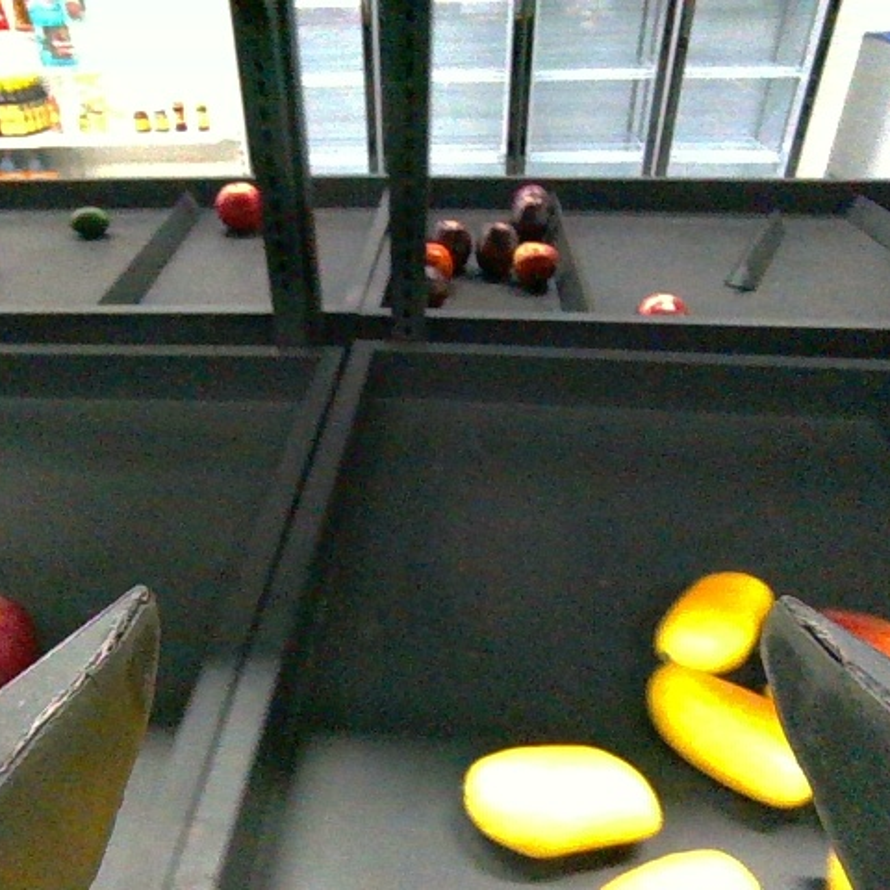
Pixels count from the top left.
What's the approach-axis offset to the mango at x=549, y=801 from the fingertips? Reply in plain English.
Answer: Something like 202 mm.
how much left or right till im lined up with the mango at x=549, y=801
Reply in plain English.
Answer: 82 mm right, more or less.
